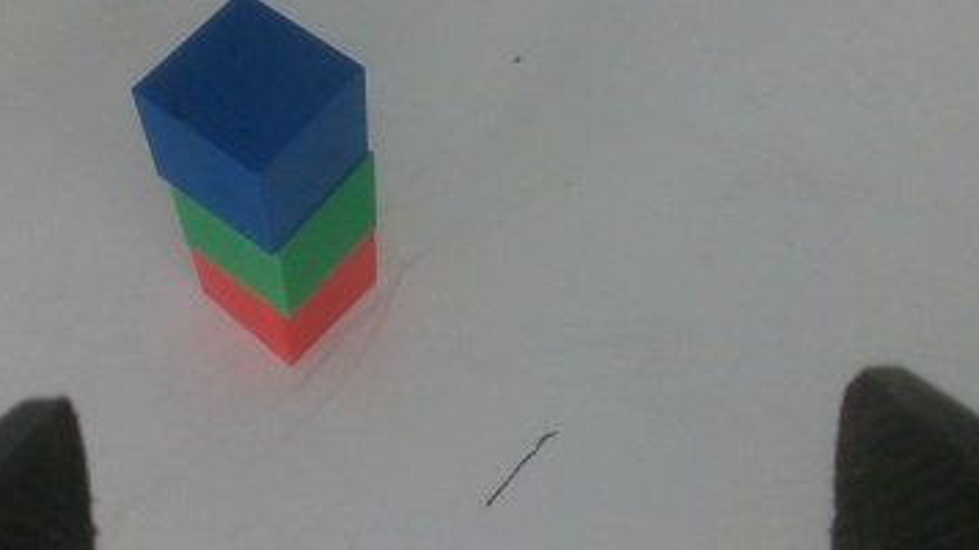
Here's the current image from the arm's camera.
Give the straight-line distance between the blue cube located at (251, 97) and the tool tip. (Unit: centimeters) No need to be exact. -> Close to 28 centimeters.
